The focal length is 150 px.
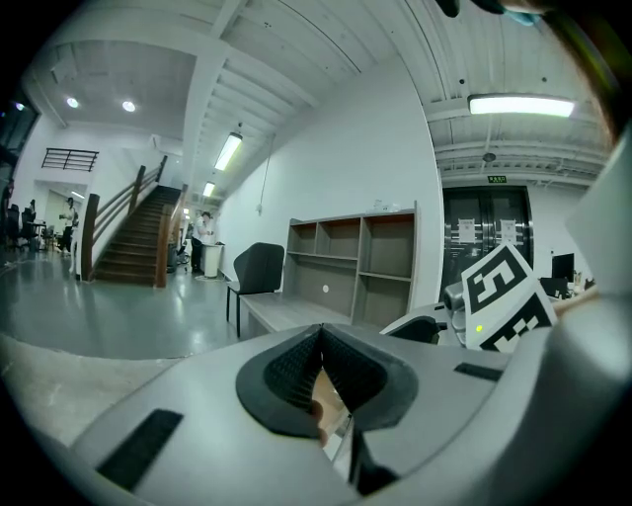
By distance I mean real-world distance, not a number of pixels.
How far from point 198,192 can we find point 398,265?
5.196m

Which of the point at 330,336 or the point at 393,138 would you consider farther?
the point at 393,138

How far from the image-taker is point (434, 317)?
140 millimetres

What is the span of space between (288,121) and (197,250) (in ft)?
10.952

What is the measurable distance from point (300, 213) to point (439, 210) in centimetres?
101.6

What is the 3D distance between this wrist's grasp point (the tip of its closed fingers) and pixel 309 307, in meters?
0.856

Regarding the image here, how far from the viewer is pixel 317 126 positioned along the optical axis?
1.225 metres

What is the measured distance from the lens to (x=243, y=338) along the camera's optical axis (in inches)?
43.00

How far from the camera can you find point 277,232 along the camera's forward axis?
153.3cm

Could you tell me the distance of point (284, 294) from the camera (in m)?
1.145

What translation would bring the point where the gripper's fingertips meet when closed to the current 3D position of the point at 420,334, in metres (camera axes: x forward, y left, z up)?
(0.045, -0.125, -0.054)

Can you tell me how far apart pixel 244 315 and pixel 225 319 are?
9.14 inches

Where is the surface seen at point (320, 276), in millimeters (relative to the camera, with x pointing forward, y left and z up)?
(1046, -26, -178)

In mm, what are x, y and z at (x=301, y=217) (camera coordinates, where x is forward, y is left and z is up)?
(1267, 131, 288)

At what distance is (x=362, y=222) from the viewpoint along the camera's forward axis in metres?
0.715

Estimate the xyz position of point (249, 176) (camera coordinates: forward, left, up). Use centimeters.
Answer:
(249.2, 126.5, 140.4)

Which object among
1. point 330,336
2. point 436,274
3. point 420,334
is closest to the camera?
point 330,336

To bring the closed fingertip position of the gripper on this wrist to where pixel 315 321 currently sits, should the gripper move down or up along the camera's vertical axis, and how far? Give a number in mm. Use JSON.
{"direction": "down", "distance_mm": 307}

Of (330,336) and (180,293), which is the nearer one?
(330,336)

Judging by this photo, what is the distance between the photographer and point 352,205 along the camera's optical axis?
0.912 metres

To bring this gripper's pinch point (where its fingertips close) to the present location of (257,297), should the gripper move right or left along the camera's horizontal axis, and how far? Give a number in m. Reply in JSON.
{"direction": "left", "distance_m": 0.417}

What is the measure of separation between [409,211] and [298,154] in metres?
1.319

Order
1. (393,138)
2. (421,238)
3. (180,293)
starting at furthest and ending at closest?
(180,293) > (393,138) > (421,238)

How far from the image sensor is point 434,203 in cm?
58.2

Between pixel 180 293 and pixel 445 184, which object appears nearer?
pixel 180 293

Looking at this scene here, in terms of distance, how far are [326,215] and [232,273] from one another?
2.451m

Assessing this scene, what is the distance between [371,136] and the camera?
2.679 feet
